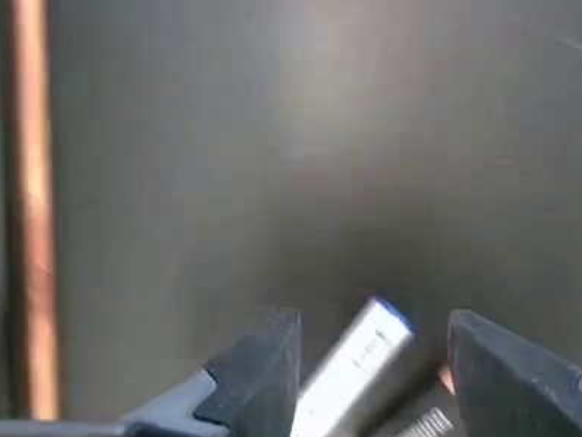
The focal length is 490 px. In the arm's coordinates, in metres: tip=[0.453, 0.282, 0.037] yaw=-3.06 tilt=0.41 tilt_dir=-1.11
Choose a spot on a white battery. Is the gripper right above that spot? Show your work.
White battery: pixel (376, 337)
Going straight down, the gripper lands at: (383, 321)
Offset right in the image ≈ -0.002 m
Offset up in the image ≈ -0.004 m
Image right, in the arm's axes = (cos(yaw), sin(yaw)) = (cos(-3.06), sin(-3.06)) = (-0.997, -0.082)
Image up, in the arm's axes = (-sin(yaw), cos(yaw)) = (0.082, -0.997)
Move = offset right × image right + offset up × image up = -0.002 × (-0.997, -0.082) + (-0.004) × (0.082, -0.997) = (0.002, 0.004) m
Goal = tip + move = (0.453, 0.282) + (0.002, 0.004) = (0.455, 0.286) m
Distance to move = √(0.002² + 0.004²) = 0.004 m
Lined up (within 0.02 m)? 0.004 < 0.02, so yes
